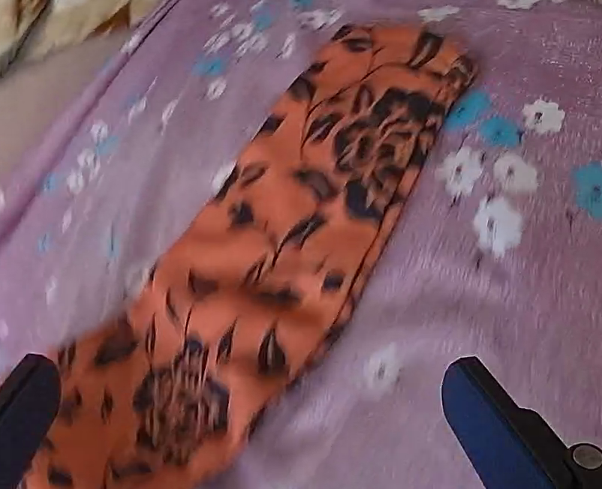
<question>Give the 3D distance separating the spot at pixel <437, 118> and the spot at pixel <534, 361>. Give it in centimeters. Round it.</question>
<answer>13 centimeters</answer>
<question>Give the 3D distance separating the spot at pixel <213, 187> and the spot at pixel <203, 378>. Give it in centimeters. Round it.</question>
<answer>13 centimeters</answer>
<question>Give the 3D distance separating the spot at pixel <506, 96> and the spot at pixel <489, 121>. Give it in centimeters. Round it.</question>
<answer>2 centimeters</answer>
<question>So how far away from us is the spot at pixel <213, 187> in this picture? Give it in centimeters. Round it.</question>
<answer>31 centimeters</answer>
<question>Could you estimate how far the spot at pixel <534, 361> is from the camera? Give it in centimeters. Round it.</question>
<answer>16 centimeters</answer>
